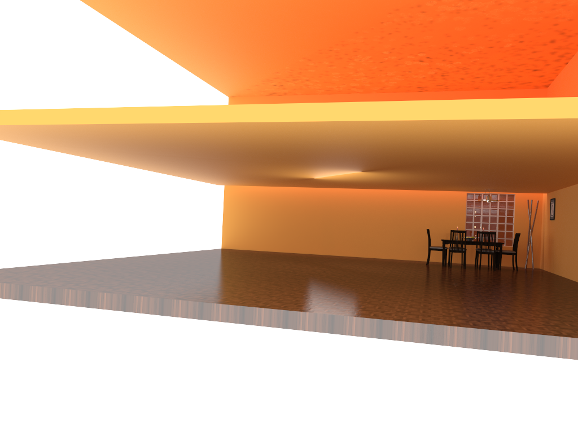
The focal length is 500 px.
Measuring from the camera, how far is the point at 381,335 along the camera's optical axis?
14.1 ft

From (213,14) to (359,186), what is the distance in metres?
5.24

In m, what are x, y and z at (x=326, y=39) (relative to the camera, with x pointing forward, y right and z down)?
(9.18, 0.69, -3.26)

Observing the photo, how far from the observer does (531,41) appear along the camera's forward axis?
8.84 m

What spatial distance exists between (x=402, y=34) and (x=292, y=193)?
5.50 meters

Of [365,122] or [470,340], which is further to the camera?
[365,122]

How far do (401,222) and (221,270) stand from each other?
606cm

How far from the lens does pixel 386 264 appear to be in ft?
34.8

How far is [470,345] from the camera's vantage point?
4.09 metres

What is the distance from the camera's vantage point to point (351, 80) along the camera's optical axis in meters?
11.7

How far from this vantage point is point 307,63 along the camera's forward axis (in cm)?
1062

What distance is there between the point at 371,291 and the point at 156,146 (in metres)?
3.33

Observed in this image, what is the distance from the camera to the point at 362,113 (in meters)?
4.38

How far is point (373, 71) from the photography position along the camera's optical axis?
1095 centimetres

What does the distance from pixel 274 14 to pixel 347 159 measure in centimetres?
297

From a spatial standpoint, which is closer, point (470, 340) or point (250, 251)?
point (470, 340)

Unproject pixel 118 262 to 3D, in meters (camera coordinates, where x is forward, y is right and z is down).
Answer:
(8.37, -2.85, 0.77)

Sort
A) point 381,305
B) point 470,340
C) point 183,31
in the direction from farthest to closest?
1. point 183,31
2. point 381,305
3. point 470,340

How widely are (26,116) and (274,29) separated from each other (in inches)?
191

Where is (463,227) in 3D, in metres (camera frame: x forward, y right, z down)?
(12.08, 4.20, 0.27)

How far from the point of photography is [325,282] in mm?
6814

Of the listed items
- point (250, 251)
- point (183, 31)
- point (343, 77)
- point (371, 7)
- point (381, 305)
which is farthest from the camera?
point (250, 251)

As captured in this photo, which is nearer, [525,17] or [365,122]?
[365,122]
